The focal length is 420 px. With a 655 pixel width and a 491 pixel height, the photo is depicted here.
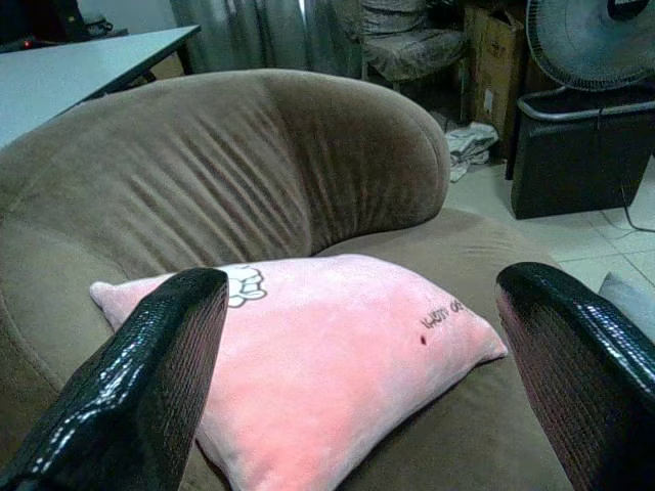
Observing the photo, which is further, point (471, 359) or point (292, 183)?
point (292, 183)

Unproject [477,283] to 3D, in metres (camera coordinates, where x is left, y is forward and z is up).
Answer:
(-0.228, 0.657, -0.060)

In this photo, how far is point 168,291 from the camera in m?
0.084

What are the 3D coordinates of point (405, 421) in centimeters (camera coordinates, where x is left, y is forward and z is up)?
(-8.6, 48.9, -20.6)

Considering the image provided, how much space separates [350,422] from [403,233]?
548mm

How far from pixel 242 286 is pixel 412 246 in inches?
17.82

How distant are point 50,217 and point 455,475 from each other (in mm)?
504

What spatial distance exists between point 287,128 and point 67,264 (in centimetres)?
42.7

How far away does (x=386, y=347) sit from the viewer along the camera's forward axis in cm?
38.5

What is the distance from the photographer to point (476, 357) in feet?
1.598

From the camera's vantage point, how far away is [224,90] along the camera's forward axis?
0.682 meters

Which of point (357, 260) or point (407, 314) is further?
point (357, 260)

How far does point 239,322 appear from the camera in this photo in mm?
355

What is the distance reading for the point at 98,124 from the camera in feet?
1.798

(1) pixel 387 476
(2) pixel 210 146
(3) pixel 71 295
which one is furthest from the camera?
(2) pixel 210 146

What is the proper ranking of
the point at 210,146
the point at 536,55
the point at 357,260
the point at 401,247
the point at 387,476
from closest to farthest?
the point at 387,476, the point at 357,260, the point at 210,146, the point at 401,247, the point at 536,55

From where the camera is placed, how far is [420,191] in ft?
2.678

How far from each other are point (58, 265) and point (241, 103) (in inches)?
15.82

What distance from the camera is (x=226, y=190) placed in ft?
2.071

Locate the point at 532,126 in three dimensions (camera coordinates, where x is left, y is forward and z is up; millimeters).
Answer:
(-608, 1265, 362)

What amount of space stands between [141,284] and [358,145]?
488mm

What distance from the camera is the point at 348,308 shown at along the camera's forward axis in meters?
0.399

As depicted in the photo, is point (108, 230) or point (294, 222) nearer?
point (108, 230)
